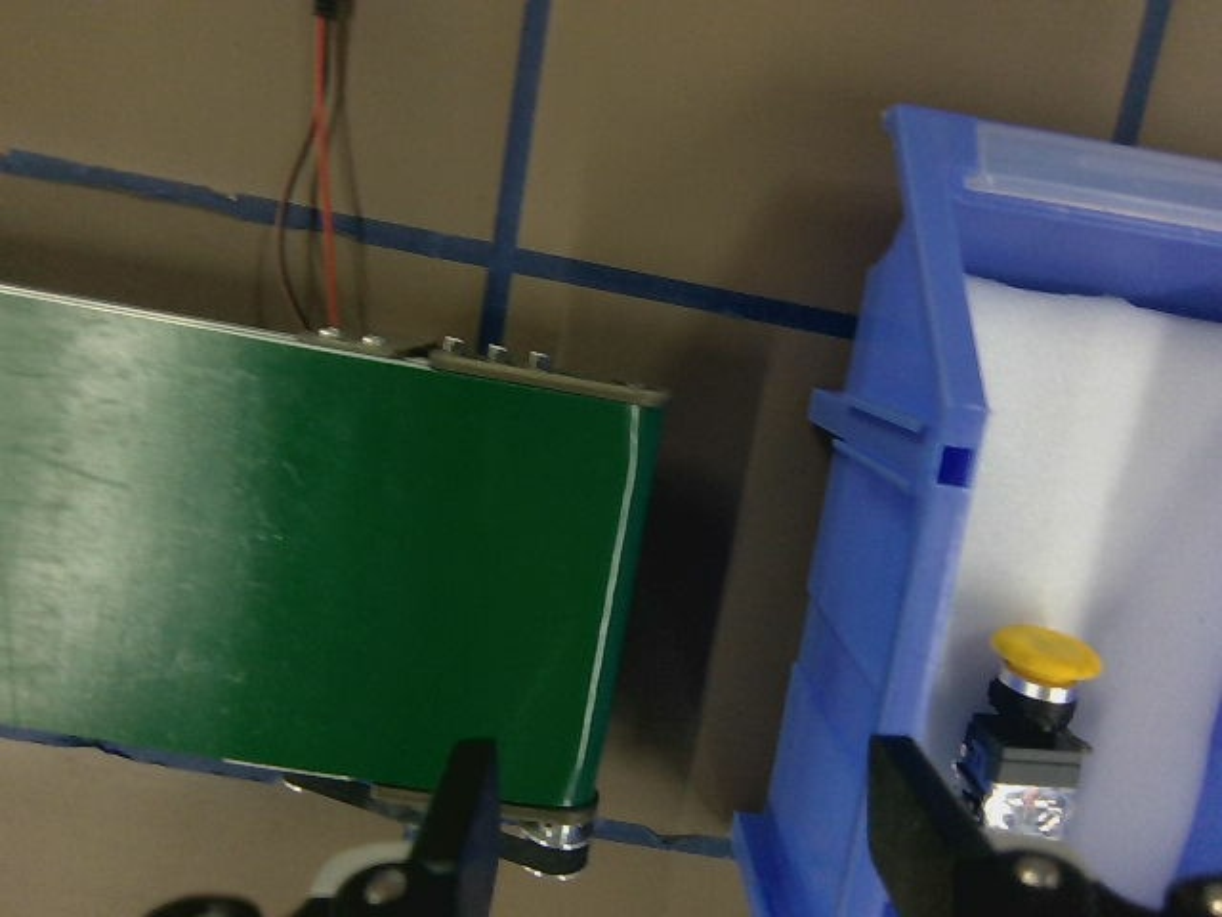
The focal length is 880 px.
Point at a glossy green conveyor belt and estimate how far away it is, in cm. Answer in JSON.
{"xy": [294, 554], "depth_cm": 29.7}
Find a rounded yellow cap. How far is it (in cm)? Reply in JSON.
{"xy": [1051, 658], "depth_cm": 33.3}
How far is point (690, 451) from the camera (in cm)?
36.1
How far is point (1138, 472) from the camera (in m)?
0.355
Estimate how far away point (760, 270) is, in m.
0.348
